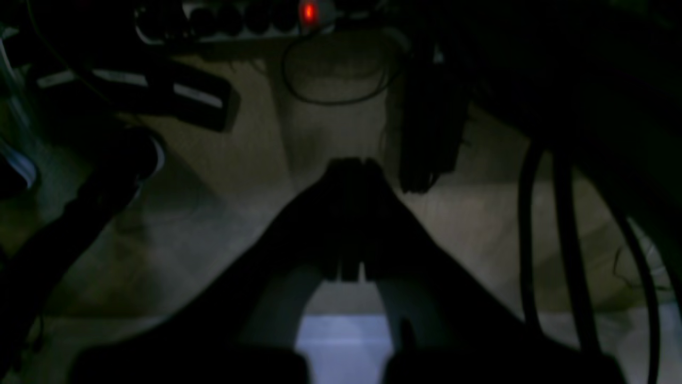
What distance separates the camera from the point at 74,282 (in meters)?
1.141

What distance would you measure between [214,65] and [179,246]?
2.095 feet

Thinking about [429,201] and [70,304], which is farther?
[70,304]

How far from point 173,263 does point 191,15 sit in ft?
2.834

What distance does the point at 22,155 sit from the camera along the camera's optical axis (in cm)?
77.1

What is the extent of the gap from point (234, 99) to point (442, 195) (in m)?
0.602

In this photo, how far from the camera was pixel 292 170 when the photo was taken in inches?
30.52

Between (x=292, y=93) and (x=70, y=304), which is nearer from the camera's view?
(x=292, y=93)

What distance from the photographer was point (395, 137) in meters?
0.706

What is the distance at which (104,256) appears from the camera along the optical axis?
3.386ft

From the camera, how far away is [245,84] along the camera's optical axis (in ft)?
2.131

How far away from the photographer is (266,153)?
751mm

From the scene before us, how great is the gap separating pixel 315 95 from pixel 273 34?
19.3 centimetres

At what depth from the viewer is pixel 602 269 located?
1.004 m

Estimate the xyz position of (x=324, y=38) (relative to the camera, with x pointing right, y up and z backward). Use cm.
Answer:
(-4.5, 31.8, -58.7)

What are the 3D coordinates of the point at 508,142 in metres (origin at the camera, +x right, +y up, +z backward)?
(0.410, 0.134, -0.732)
